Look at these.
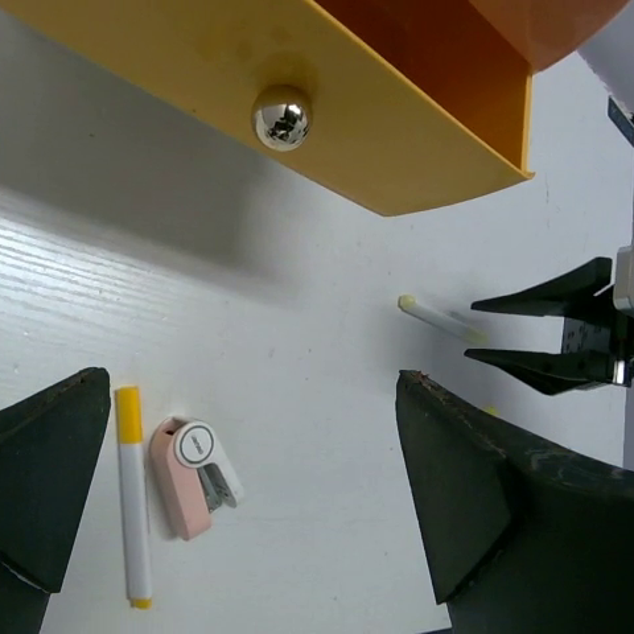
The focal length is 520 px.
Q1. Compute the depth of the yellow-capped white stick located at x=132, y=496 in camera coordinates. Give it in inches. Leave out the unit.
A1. 11.4

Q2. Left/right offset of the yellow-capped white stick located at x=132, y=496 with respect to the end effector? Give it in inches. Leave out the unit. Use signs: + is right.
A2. -2.8

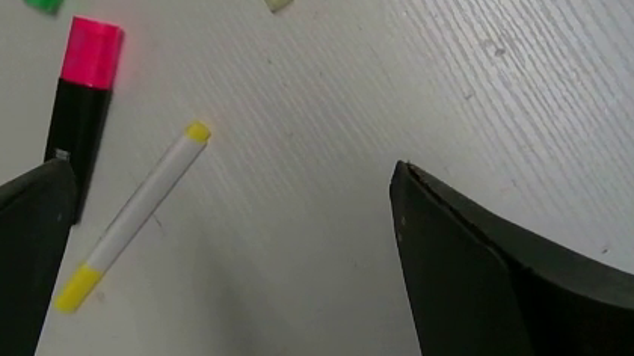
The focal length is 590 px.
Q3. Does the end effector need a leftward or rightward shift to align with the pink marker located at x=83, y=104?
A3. left

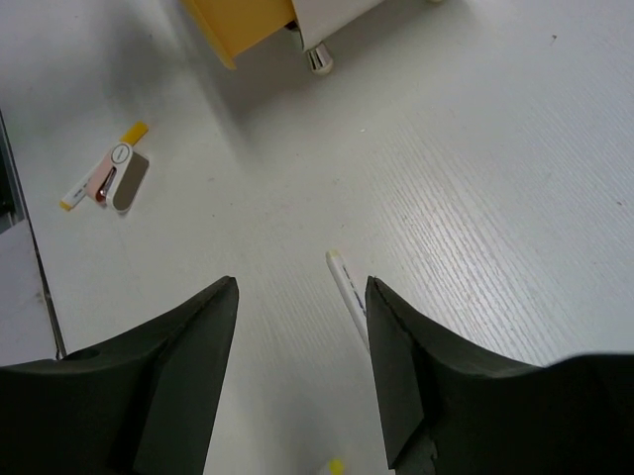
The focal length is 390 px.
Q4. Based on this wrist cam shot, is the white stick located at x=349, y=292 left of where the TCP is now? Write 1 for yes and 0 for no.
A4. 0

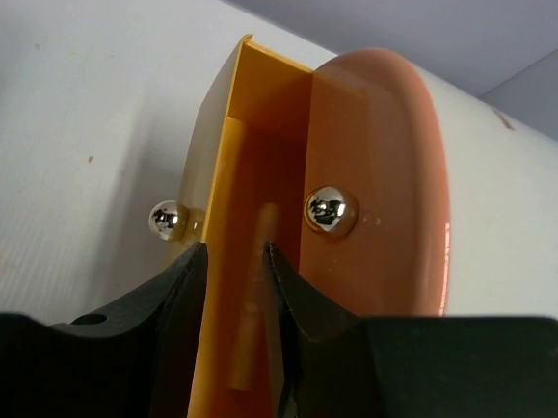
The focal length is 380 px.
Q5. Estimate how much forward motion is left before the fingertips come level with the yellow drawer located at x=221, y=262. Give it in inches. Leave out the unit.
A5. 1.9

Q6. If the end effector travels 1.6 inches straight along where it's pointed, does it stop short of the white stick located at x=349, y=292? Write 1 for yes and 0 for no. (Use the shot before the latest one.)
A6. 1

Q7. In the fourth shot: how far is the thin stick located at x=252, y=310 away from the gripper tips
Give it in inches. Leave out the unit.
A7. 4.3

